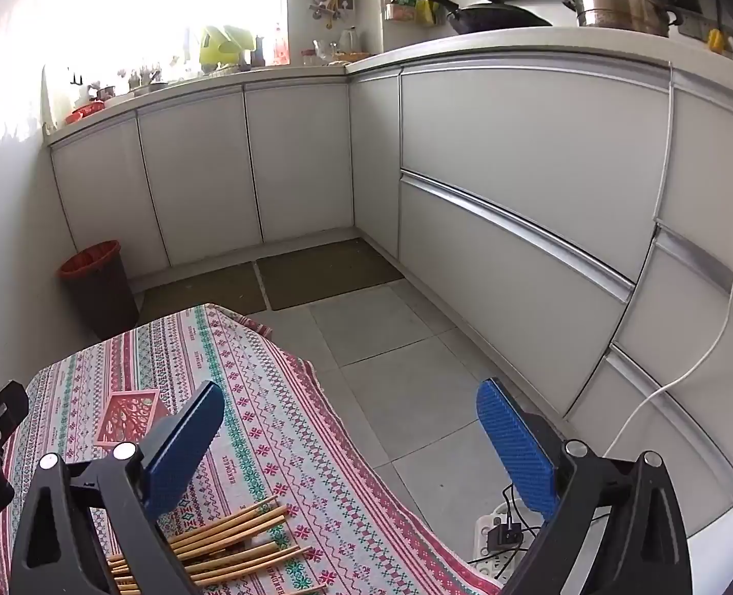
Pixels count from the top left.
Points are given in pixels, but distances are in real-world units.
> How far are point [588, 363] and point [535, 247] from each other?
approx 23.7 centimeters
> what depth is point [588, 363] at
Maybe 45.3 centimeters.
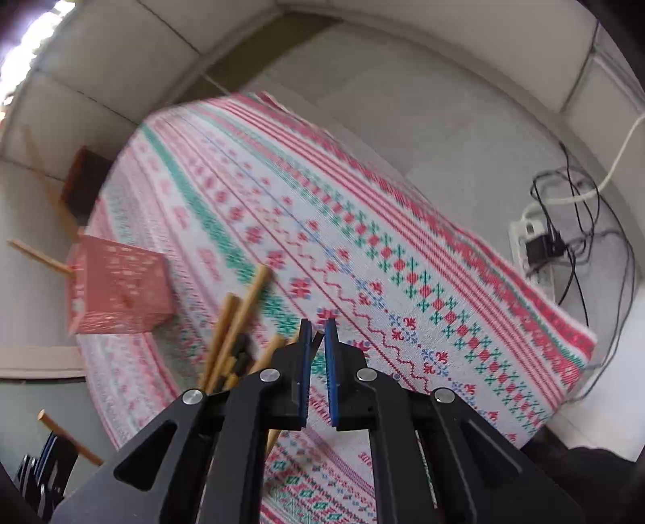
> How far are point [395, 326] and point [249, 358] from each other?
approx 10.7 centimeters
> what depth is point [454, 379] at
Maybe 12.3 centimeters.
